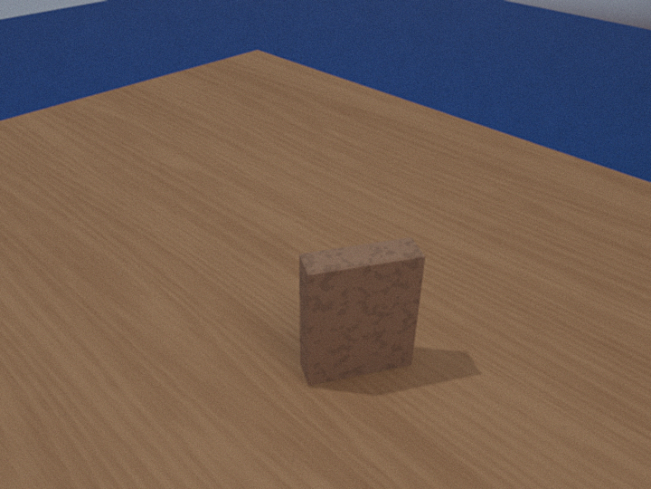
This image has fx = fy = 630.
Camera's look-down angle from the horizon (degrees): 34 degrees
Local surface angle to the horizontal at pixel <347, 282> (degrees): 90 degrees
